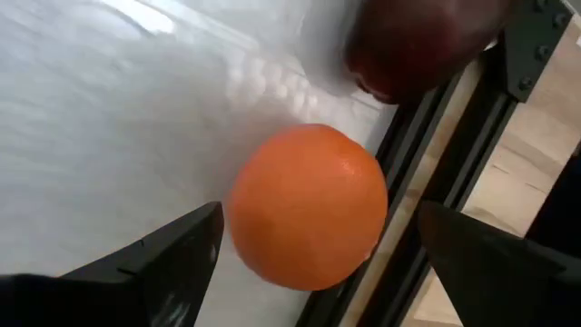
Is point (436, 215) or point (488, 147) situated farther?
point (488, 147)

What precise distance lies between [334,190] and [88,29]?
0.449 feet

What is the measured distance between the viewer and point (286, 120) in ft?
0.61

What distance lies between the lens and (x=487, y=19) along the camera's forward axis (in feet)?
0.50

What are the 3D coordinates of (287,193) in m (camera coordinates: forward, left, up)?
(0.128, 0.001, -0.012)

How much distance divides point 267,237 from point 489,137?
0.22 metres

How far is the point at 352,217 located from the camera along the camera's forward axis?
134 millimetres

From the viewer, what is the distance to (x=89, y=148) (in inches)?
5.93

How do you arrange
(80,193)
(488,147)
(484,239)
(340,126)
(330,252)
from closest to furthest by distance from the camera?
(484,239) < (330,252) < (80,193) < (340,126) < (488,147)

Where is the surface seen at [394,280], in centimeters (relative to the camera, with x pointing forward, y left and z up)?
(25.7, -9.3, -10.1)

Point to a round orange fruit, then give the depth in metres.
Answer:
(309,206), 0.128 metres

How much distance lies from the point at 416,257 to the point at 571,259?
0.21 metres

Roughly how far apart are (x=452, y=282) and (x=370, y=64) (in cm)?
11.9

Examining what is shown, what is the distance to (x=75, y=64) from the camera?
0.14m

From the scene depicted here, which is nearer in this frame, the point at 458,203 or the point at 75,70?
the point at 75,70

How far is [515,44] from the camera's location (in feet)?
0.72

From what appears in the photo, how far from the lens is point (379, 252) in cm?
24.0

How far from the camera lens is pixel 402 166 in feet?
0.72
